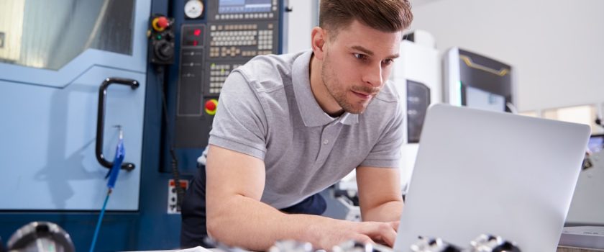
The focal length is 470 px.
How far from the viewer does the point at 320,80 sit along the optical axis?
1266mm

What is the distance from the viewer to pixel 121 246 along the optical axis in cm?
183

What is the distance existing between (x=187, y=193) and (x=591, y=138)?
200 cm

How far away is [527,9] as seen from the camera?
4.33 metres

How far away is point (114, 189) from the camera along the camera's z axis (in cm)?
182

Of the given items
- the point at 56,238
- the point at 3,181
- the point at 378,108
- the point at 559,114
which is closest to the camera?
the point at 56,238

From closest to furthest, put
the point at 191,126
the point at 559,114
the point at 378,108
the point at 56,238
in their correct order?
the point at 56,238 < the point at 378,108 < the point at 191,126 < the point at 559,114

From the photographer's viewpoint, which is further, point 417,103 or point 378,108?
point 417,103

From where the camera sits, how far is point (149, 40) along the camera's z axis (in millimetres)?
1931

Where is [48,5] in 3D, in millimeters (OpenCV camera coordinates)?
(-944, -449, 1766)

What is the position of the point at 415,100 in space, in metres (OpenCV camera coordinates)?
(0.63, -0.14, 2.64)

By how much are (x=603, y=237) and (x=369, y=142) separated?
595 millimetres

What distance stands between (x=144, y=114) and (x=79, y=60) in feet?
1.03

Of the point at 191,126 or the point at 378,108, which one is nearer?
the point at 378,108

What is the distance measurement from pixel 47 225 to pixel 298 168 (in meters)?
0.89

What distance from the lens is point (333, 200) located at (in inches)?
83.6

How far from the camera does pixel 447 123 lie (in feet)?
2.11

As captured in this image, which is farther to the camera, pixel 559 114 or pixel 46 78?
pixel 559 114

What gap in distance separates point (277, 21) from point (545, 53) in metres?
3.15

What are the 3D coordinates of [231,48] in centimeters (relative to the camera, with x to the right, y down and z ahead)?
(-29, -32, 195)

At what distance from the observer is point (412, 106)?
262 centimetres

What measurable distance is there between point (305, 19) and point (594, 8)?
2.87 m

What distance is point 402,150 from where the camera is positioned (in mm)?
2523
